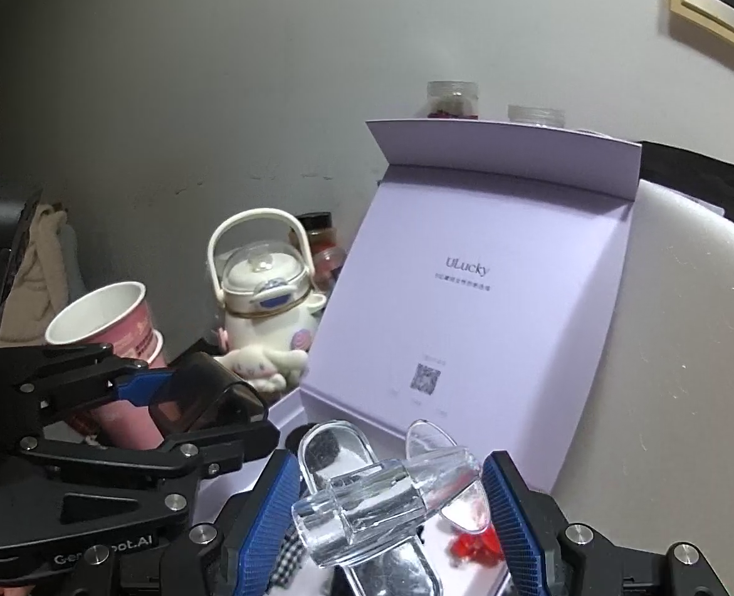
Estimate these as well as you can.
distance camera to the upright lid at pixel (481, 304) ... 26.9 centimeters.
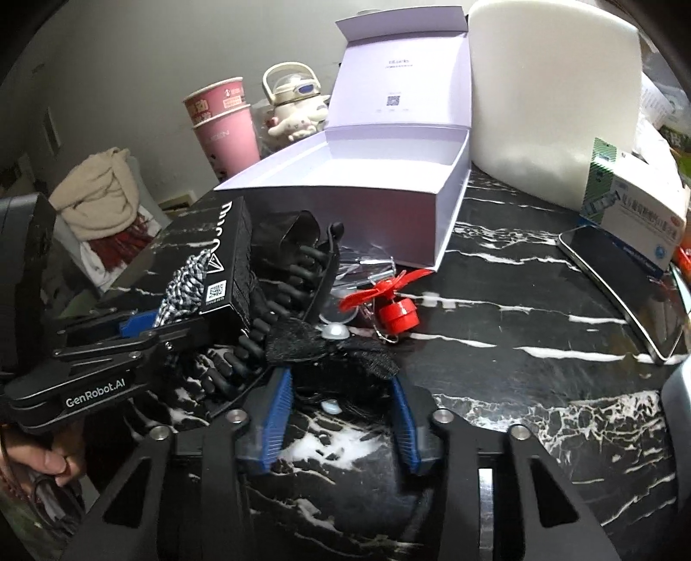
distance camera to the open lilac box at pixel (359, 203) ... 17.0 centimeters.
